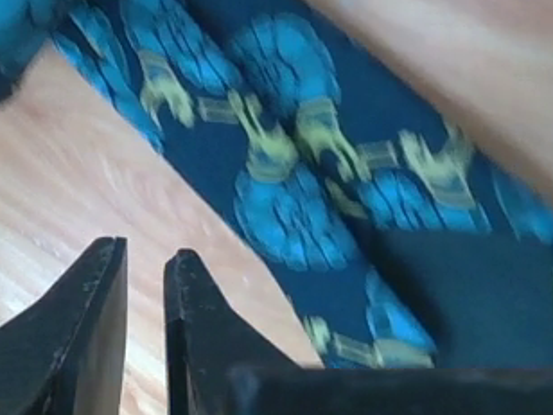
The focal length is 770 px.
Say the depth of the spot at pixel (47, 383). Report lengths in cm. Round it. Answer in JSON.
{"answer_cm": 8}
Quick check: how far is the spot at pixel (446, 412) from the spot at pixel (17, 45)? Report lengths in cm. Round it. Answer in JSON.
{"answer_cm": 19}
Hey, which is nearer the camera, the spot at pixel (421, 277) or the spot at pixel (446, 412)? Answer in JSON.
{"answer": "spot at pixel (446, 412)"}
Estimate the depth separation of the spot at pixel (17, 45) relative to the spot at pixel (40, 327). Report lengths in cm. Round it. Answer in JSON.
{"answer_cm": 10}
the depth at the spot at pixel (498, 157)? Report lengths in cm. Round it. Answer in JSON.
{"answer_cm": 20}
